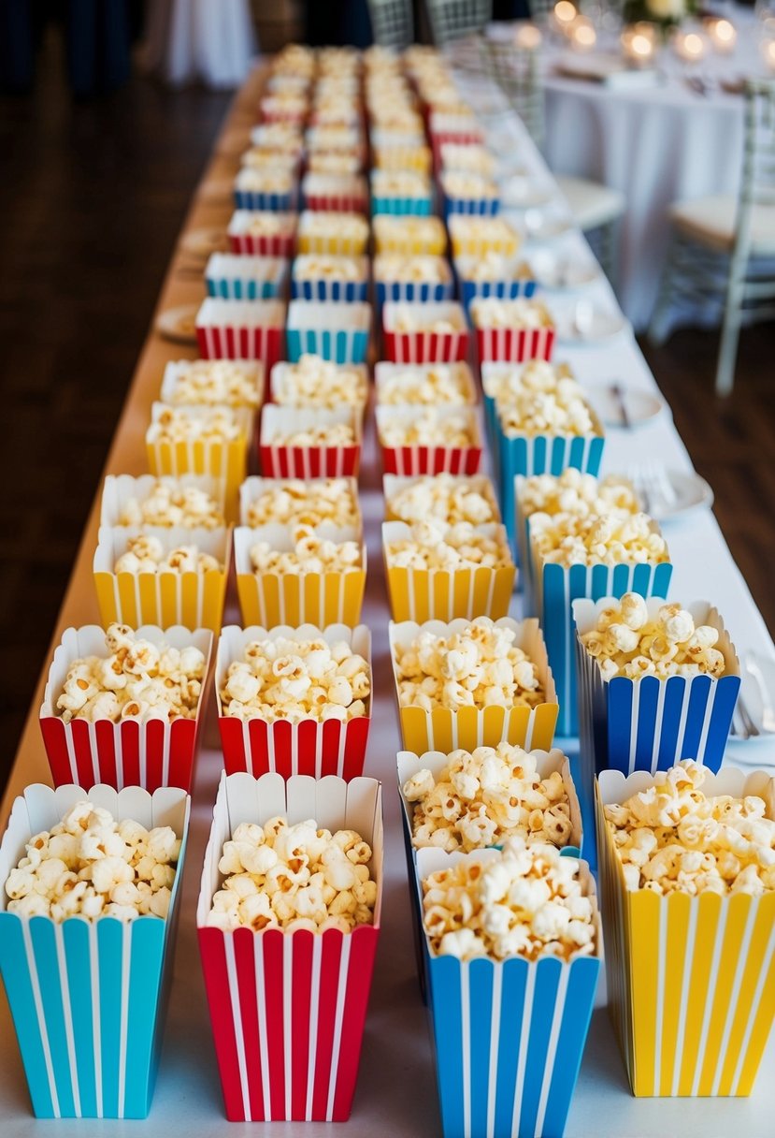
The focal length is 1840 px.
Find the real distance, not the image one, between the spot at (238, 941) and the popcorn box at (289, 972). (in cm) Approximately 3.1 centimetres.
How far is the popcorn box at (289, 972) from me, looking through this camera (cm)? It's roughly 89.2 centimetres from the lens.
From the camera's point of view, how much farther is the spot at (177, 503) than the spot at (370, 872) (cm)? by 36.5 centimetres
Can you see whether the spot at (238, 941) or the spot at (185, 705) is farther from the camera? the spot at (185, 705)
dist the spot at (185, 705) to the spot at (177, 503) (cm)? About 26.6 centimetres.
